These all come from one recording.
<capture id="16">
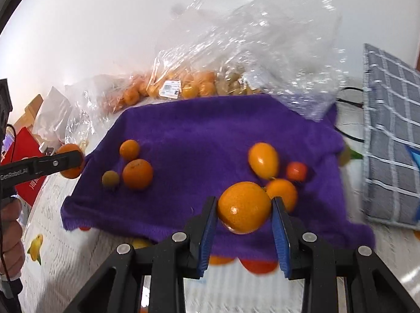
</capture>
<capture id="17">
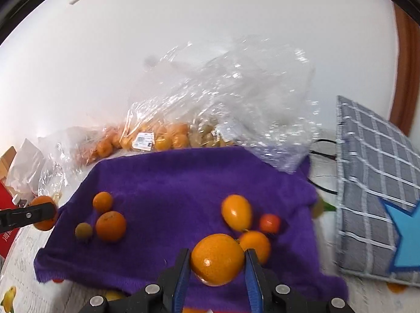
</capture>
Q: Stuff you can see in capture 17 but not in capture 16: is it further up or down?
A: up
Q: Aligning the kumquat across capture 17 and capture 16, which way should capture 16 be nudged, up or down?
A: down
